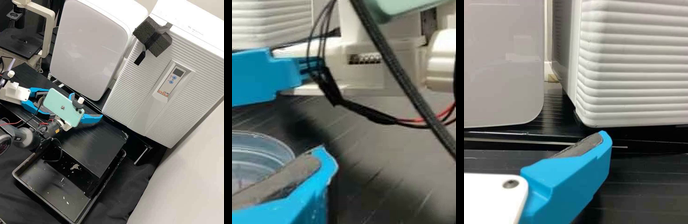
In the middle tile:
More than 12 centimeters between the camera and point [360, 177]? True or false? True
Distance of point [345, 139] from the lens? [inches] 10.9
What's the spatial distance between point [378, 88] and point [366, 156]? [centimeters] 4.7
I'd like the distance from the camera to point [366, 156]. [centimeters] 25.1
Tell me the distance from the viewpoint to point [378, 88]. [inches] 8.9
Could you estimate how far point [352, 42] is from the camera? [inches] 9.1
